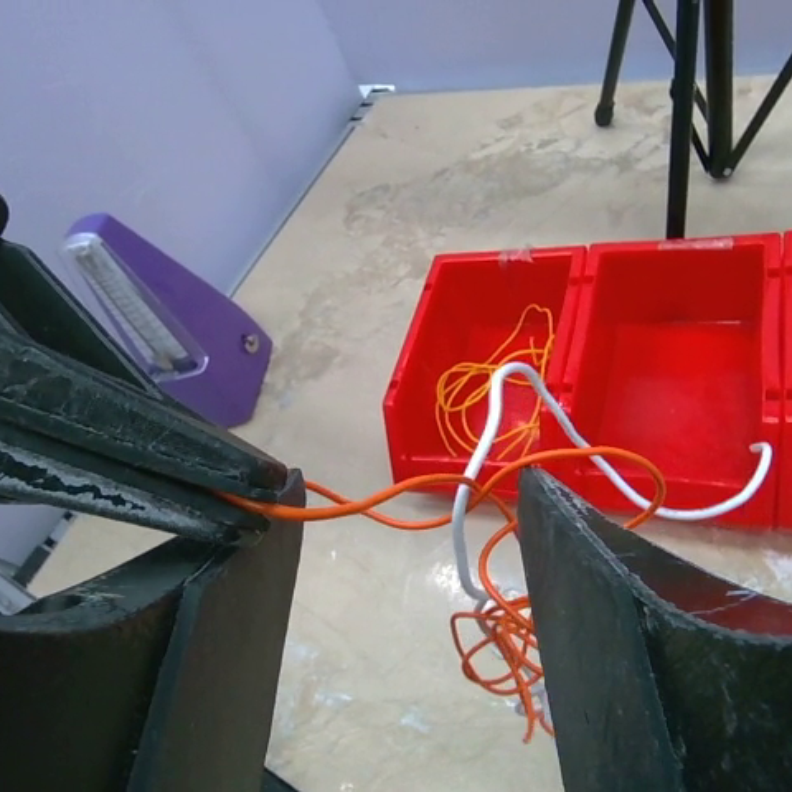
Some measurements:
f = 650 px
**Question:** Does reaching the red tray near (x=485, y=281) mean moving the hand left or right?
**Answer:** Right

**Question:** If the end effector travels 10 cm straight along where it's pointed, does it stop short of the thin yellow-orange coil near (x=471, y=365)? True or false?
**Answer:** True

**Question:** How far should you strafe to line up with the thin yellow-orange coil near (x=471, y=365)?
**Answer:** Right 4.6 cm

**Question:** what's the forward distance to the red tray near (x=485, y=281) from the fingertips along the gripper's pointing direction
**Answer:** 31.5 cm

